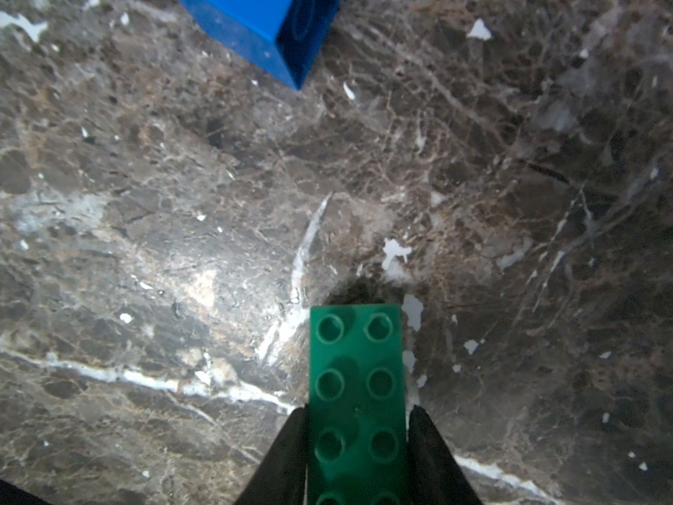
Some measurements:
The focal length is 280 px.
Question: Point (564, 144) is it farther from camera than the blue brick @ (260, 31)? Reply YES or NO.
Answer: YES

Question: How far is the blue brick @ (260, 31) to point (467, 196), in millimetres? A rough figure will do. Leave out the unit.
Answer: 84

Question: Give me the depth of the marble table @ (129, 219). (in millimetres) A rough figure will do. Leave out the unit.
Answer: 120

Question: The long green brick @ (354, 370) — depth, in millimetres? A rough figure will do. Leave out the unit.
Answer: 89

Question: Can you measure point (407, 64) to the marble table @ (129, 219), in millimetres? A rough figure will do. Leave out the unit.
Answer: 122

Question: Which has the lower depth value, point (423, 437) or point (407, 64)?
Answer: point (423, 437)

